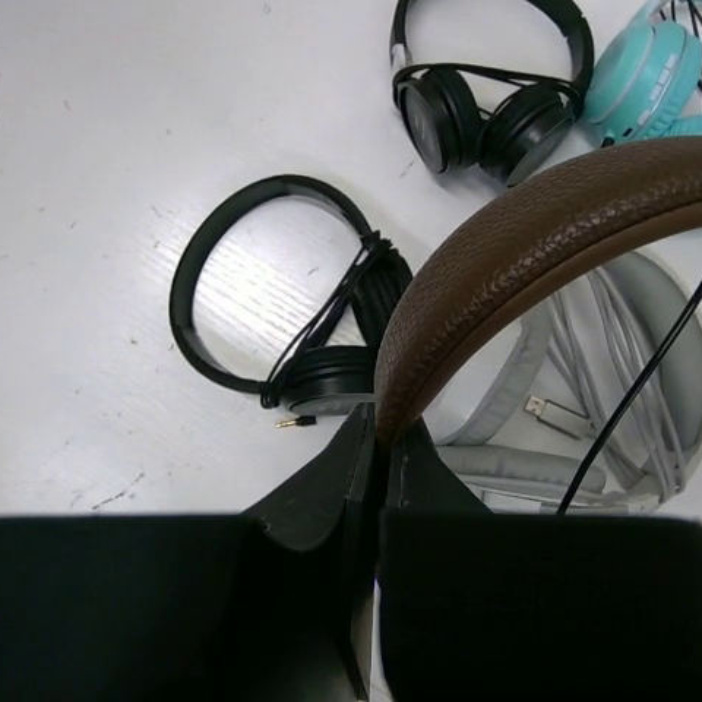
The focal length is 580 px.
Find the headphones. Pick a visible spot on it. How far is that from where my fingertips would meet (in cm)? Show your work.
Where the fingertips would meet: at (389, 420), depth ≈ 14.9 cm
Headphones: at (511, 142), depth ≈ 37.0 cm
Forward = object depth - fingertip depth = 37.0 - 14.9 = 22.1 cm
Right of the fingertips ≈ 7.0 cm
Down from the fingertips ≈ -15.4 cm
Distance = √(forward² + right² + down²) = √(22.1² + 7.0² + (-15.4)²) = 27.8 cm
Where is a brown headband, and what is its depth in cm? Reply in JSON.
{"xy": [612, 201], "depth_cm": 9.7}
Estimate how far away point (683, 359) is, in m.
0.399
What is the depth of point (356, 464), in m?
0.103
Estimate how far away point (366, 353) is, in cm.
35.5
